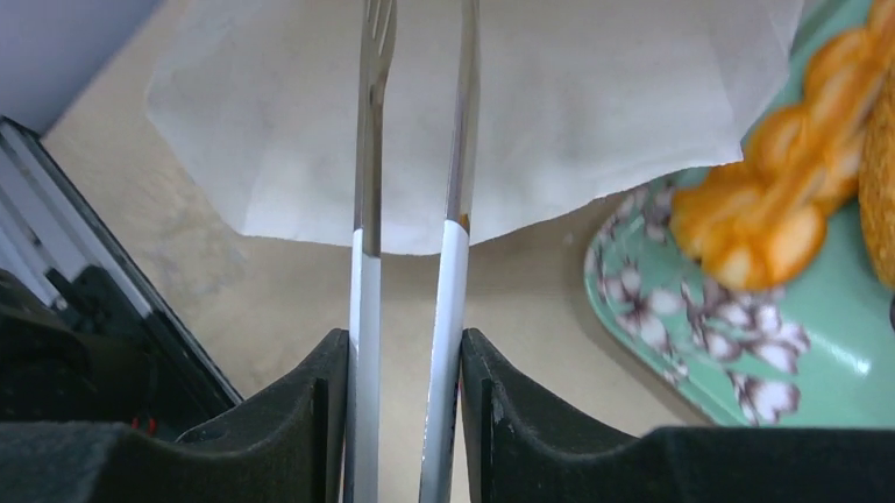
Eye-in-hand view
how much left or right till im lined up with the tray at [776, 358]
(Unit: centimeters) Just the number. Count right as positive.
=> 19.7
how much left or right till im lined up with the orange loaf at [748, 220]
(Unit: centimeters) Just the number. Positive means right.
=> 17.9
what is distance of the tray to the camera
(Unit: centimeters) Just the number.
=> 26.5
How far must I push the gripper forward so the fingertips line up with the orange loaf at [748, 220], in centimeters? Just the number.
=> 10.9
